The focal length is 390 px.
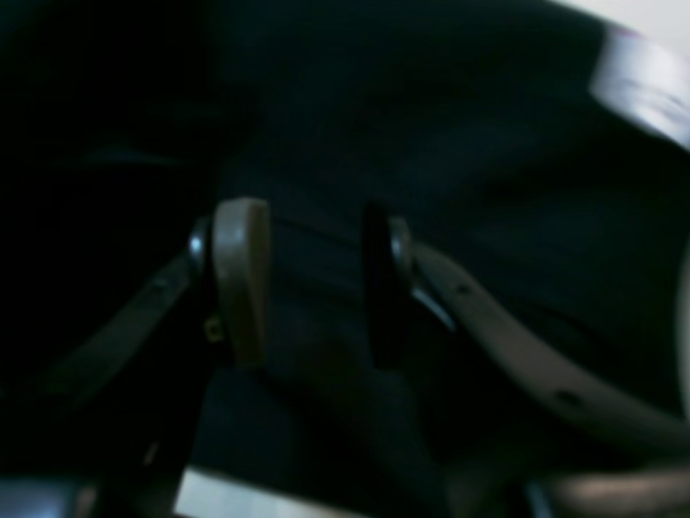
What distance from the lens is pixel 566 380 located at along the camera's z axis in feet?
0.19

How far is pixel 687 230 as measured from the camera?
0.19 meters

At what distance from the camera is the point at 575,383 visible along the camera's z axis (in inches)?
2.28

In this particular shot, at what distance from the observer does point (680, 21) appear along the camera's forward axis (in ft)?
0.66

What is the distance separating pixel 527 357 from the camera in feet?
0.20

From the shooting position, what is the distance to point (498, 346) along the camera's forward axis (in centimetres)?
6.4

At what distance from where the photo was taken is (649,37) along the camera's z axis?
19.5 cm

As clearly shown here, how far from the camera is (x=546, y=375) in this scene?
0.06 m
